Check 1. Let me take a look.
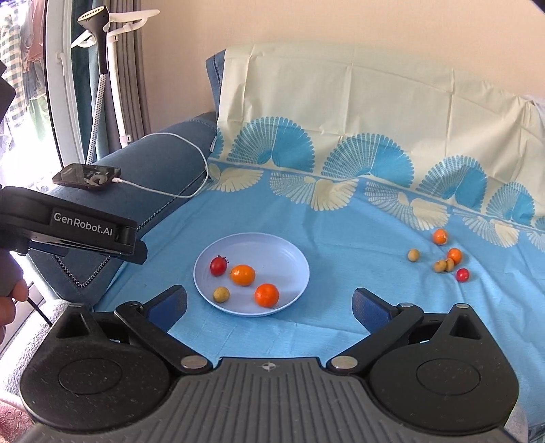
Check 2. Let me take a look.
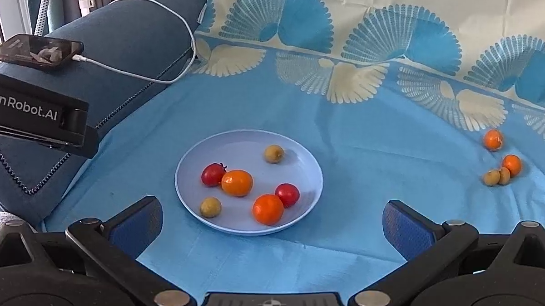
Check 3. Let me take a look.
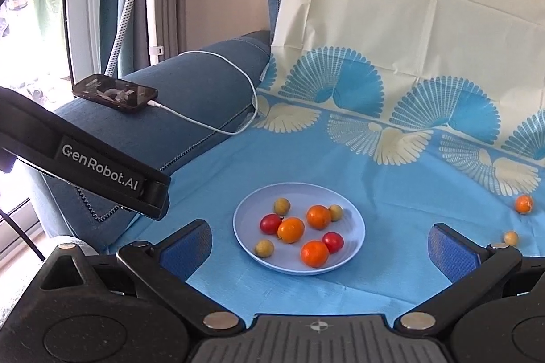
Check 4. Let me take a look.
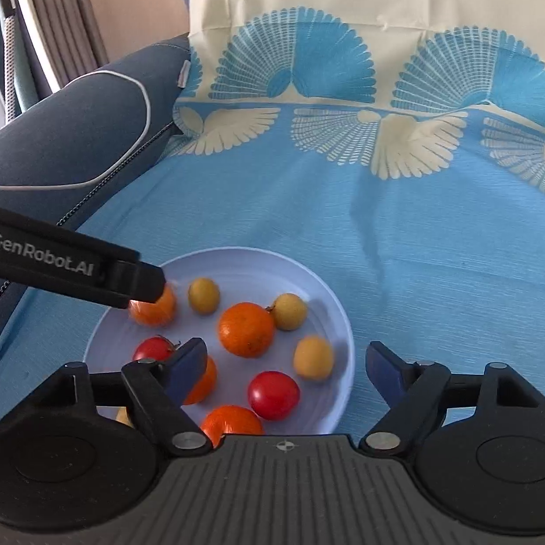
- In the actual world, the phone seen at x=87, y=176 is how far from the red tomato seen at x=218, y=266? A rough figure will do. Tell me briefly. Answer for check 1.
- Roughly 31 centimetres in a straight line.
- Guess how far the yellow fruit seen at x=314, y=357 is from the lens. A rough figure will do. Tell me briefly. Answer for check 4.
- 19 centimetres from the camera.
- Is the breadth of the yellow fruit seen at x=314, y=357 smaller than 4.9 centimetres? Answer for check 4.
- Yes.
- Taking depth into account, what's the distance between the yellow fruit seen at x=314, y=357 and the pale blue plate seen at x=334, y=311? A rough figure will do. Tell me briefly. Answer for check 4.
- Straight line: 4 centimetres.
